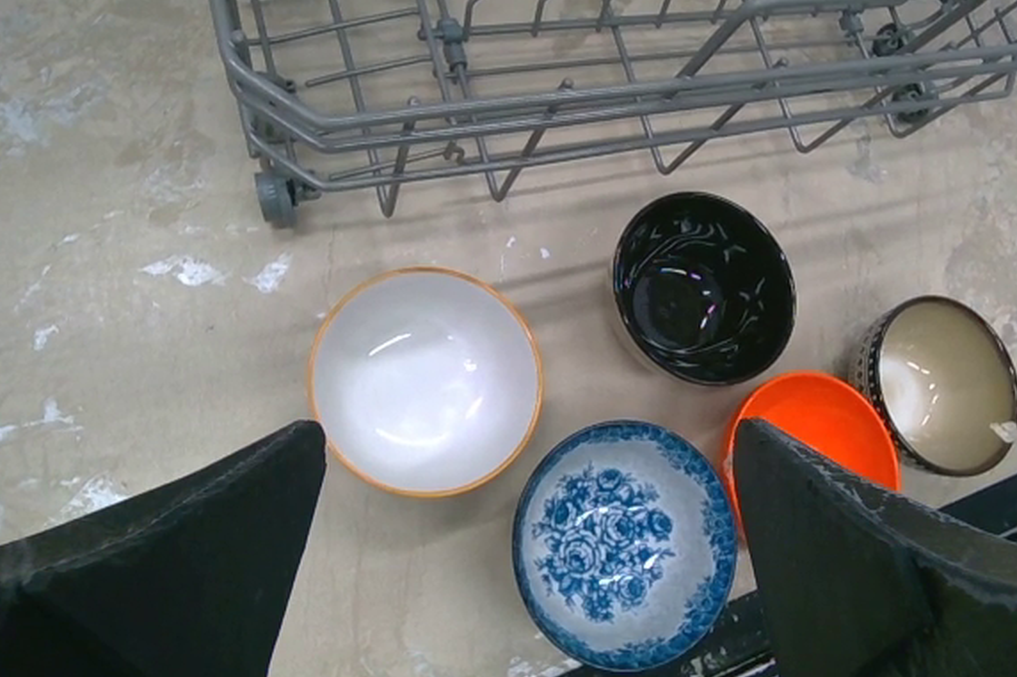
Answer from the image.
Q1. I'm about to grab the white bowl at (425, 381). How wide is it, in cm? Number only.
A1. 11.0

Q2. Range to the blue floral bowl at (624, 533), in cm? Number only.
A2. 38.8

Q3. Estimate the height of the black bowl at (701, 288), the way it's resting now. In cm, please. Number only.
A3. 6.0

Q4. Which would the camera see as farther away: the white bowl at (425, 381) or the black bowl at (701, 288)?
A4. black bowl

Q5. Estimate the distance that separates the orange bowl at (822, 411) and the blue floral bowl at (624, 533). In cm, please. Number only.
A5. 13.9

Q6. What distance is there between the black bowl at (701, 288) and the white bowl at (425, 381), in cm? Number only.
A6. 17.9

